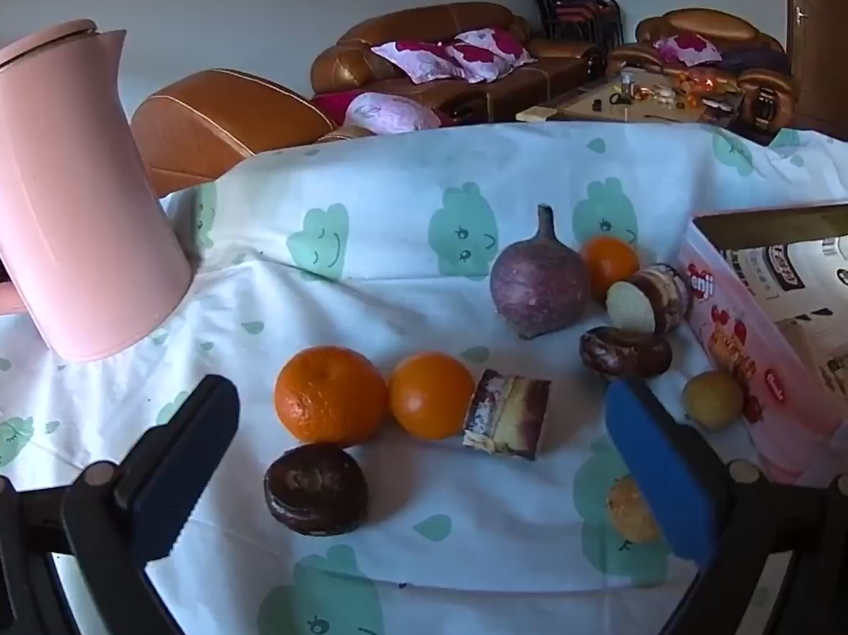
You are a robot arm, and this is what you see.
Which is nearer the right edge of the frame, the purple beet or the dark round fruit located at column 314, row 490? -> the purple beet
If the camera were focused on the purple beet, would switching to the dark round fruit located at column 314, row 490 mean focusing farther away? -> no
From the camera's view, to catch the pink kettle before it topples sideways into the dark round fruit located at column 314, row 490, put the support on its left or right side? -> right
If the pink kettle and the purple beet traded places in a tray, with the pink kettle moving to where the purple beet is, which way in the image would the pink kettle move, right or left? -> right
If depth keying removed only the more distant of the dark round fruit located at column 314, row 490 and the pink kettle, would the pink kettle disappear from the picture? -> yes
